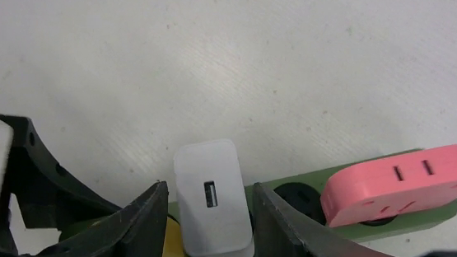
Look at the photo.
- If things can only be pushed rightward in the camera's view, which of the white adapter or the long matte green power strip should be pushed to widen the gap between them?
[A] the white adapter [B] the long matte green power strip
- [B]
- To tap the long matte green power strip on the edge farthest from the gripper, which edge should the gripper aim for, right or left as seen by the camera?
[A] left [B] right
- [B]
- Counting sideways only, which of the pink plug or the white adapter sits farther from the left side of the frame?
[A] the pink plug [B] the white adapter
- [A]
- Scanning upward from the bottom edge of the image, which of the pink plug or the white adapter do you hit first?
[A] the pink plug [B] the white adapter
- [B]
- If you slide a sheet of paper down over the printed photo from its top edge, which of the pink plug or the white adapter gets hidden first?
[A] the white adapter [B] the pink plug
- [B]
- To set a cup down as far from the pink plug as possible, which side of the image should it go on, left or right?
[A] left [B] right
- [A]
